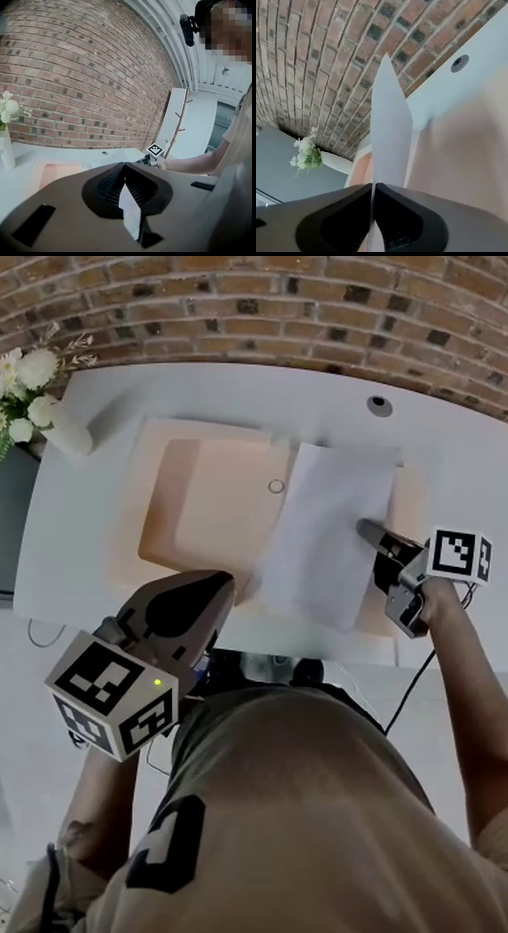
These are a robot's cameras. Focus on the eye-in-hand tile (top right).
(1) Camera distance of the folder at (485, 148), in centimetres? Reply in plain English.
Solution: The camera is separated from the folder at (485, 148) by 15.0 cm.
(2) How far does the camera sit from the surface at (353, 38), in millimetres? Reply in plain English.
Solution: The z-distance from the camera to the surface at (353, 38) is 364 mm.
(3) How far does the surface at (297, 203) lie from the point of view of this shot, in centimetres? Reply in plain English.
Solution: The surface at (297, 203) sits 6.2 cm from the camera.
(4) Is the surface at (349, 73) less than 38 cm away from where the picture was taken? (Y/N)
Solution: N
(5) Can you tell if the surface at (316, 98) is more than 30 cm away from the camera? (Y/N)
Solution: Y
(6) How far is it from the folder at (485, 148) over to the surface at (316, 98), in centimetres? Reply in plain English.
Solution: In the real scene, the folder at (485, 148) and the surface at (316, 98) are separated by 71.0 cm, point to point.
